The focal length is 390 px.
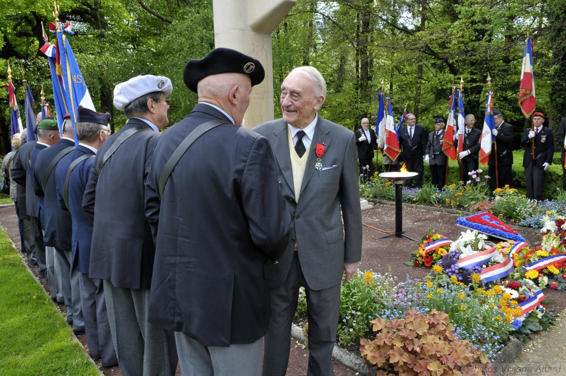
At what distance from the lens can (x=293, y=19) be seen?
17.5 meters

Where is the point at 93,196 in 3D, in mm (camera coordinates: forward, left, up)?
(2838, 1382, -63)

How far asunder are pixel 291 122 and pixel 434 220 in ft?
20.6

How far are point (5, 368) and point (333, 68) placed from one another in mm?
17898

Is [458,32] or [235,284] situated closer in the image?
[235,284]

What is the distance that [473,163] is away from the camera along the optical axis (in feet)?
32.5

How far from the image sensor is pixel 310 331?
2.55m

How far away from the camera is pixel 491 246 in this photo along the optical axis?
5.16m

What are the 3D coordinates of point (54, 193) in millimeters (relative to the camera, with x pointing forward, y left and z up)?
(3852, 2265, -50)

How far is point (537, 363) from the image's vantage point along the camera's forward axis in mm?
3135

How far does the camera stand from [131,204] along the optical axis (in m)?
2.45

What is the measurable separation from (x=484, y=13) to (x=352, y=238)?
12512 mm

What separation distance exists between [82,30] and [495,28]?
17.5 metres

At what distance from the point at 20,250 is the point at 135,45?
14563 millimetres

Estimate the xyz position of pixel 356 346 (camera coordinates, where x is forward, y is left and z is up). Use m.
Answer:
(3.34, -0.63, -1.36)

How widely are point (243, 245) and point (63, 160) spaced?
2.48 metres

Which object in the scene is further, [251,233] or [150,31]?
[150,31]

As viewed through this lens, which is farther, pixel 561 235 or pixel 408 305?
pixel 561 235

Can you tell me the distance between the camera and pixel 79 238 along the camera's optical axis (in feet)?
10.7

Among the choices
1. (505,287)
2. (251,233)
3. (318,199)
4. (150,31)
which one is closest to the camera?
(251,233)

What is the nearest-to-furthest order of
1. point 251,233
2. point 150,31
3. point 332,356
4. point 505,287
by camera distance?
point 251,233
point 332,356
point 505,287
point 150,31

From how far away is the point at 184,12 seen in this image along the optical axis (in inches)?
635

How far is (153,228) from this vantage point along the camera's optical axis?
2191 mm
